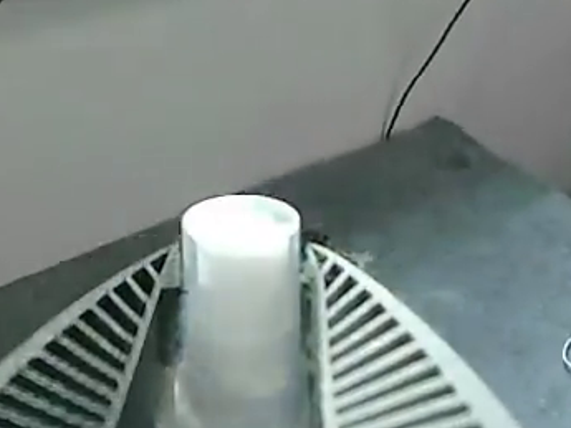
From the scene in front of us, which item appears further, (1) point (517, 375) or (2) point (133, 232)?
(2) point (133, 232)

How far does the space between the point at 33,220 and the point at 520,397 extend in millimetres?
361

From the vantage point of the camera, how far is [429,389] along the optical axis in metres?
0.098

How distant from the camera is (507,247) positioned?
659 millimetres

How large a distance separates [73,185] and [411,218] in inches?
11.72

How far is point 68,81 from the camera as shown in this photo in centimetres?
49.6

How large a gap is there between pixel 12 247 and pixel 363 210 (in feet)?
0.999

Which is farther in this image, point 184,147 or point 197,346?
point 184,147

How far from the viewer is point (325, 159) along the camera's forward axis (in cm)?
73.4

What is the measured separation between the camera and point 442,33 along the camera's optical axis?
29.39 inches

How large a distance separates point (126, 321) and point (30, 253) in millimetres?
472

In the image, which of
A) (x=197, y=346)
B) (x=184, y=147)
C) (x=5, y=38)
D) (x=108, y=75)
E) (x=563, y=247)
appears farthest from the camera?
(x=563, y=247)

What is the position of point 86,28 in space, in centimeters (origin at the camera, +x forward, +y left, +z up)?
(48.2, 13.2, 12.3)

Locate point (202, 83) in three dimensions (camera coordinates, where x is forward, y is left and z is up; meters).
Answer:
(0.576, 0.064, 0.102)

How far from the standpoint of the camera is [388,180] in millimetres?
719

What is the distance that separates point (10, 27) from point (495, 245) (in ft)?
1.419

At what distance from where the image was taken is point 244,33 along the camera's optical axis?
0.576m

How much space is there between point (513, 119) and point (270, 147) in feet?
1.261

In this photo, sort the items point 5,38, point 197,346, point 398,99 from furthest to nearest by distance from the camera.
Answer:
1. point 398,99
2. point 5,38
3. point 197,346

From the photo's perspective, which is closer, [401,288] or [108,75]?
[108,75]

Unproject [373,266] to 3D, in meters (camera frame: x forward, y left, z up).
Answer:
(0.618, -0.070, -0.042)

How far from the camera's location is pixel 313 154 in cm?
71.8

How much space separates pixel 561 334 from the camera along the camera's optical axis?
58.2 cm
